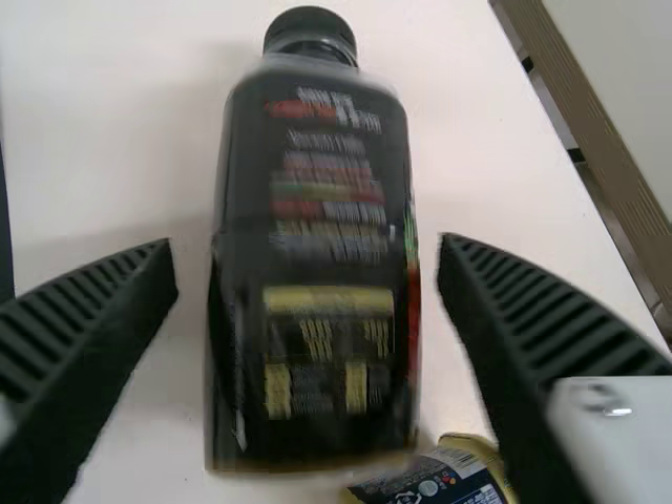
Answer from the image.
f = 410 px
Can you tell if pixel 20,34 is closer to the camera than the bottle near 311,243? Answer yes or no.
no

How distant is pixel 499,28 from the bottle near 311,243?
27.3 cm

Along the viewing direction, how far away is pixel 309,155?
9.8 cm

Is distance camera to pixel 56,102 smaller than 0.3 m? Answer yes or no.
yes

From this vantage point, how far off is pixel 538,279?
9.1 cm

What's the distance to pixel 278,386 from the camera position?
8.6 cm

